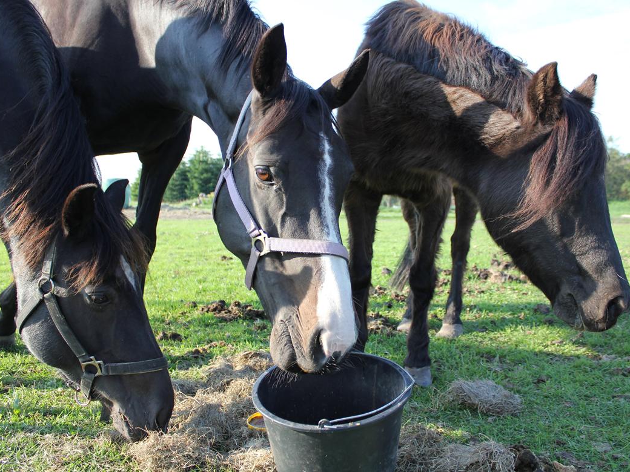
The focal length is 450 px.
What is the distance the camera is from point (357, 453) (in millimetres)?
1747

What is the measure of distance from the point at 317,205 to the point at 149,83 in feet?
5.67

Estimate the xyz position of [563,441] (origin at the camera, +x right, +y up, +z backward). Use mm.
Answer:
(1399, -1157, -2497)

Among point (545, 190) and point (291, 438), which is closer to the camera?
point (291, 438)

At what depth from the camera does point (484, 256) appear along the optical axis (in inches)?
375

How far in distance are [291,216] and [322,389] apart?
3.35 ft

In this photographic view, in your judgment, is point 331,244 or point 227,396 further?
point 227,396

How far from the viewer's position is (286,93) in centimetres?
207

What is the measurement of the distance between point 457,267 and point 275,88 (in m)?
3.67

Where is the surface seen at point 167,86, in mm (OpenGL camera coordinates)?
(-924, 941, -2862)

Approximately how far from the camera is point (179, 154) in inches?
157

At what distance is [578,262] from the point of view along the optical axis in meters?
2.57

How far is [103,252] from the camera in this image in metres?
2.03

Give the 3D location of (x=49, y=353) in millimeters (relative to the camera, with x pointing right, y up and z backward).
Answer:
(-1223, -543, -2119)

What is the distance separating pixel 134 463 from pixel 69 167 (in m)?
1.41

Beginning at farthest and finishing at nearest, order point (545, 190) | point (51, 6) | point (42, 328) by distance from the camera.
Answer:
point (51, 6), point (545, 190), point (42, 328)

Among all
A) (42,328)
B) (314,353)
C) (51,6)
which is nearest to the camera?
(314,353)

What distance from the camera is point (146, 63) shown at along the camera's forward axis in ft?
9.59

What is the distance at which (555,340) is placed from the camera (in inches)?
165

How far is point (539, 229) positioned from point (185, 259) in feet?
24.2

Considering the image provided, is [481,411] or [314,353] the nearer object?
[314,353]

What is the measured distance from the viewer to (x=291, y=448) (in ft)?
5.83

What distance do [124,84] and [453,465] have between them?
9.78 ft
